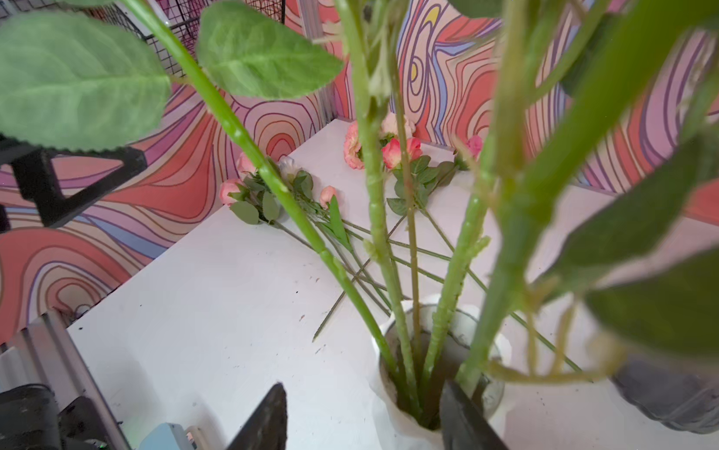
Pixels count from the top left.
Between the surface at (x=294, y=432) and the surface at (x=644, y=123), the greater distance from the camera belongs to the surface at (x=644, y=123).
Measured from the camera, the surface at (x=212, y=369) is 40.0 cm away.
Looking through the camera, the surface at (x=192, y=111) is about 59.1 cm away.
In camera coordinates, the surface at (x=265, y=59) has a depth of 9.1 cm.
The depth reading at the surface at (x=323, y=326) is 41.9 cm.
